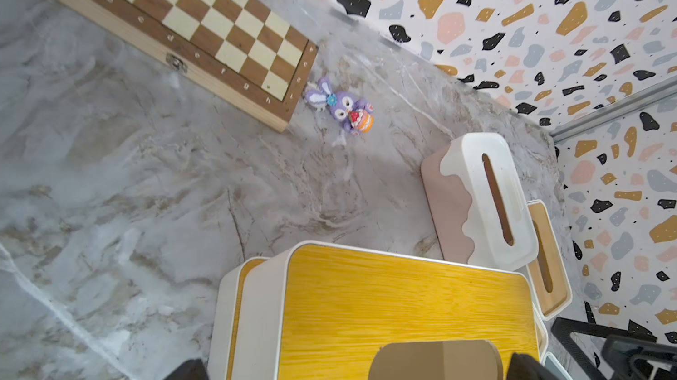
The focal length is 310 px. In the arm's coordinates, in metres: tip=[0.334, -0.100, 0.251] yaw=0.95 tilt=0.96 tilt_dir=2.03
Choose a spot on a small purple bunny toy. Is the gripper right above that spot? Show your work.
Small purple bunny toy: at (351, 110)
Where the gripper would land: (296, 356)
Gap right in the image ≈ 0.123 m
Gap up in the image ≈ 0.255 m
Image right, in the arm's axes = (cos(yaw), sin(yaw)) = (cos(0.95), sin(0.95)) = (0.582, 0.813)
Image up, in the arm's axes = (-sin(yaw), cos(yaw)) = (-0.813, 0.582)
Move = gap right · image right + gap up · image up = 0.123 · (0.582, 0.813) + 0.255 · (-0.813, 0.582) = (-0.136, 0.248) m
New position = tip + move = (0.334, -0.100) + (-0.136, 0.248) = (0.198, 0.148) m
Distance to move = √((-0.136)² + 0.248²) = 0.283 m
Lined up (within 0.02 m)? 0.283 ≥ 0.02, so no
